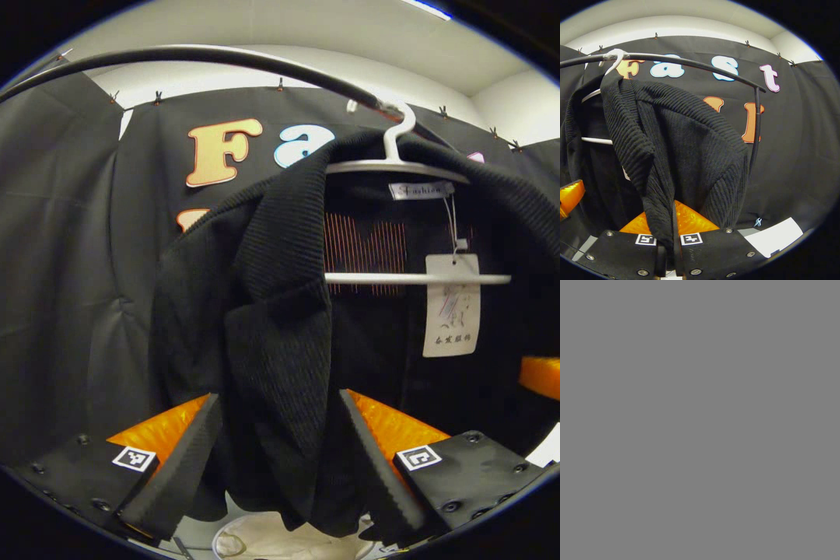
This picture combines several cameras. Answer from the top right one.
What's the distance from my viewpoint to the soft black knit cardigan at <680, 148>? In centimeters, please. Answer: 13.8 centimeters
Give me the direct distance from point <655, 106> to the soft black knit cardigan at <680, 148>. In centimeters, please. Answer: 6.3 centimeters
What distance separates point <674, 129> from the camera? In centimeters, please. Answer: 13.3 centimeters
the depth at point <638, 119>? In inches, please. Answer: 4.9 inches
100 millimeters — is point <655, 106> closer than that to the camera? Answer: Nope
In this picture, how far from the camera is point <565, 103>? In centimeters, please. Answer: 51.5 centimeters
